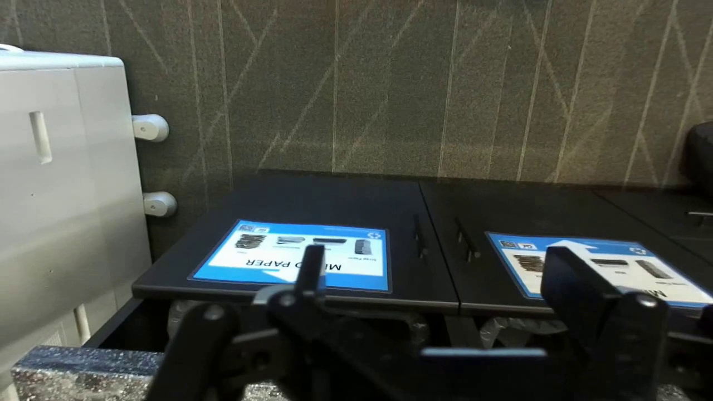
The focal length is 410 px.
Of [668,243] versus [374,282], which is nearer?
[374,282]

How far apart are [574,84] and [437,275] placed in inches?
27.16

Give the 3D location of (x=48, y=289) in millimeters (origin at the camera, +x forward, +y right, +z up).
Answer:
(868, -657, -184)

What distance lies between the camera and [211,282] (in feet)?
1.911

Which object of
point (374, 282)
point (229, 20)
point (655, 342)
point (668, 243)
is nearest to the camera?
point (655, 342)

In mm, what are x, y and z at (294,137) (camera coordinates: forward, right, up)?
(1107, -172, 178)

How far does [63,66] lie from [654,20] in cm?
132.7

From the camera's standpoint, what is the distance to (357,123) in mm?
1081

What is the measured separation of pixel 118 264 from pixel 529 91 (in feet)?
3.801

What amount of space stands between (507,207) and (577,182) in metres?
0.302

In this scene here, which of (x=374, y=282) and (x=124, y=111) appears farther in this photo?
(x=124, y=111)

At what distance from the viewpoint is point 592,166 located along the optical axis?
1084mm

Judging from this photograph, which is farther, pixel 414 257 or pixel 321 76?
pixel 321 76

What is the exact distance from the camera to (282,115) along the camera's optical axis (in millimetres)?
1088

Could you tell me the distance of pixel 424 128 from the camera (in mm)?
1072

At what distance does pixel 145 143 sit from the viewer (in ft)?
3.762

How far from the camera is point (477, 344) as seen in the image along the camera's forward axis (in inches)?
20.47

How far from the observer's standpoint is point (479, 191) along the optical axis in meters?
1.047

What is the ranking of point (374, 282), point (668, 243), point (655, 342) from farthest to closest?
point (668, 243), point (374, 282), point (655, 342)

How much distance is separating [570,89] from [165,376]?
1.133 metres

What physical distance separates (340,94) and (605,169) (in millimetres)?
728

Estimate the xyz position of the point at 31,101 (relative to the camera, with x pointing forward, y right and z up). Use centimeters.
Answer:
(79.4, -63.3, 19.7)

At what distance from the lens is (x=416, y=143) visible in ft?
3.573
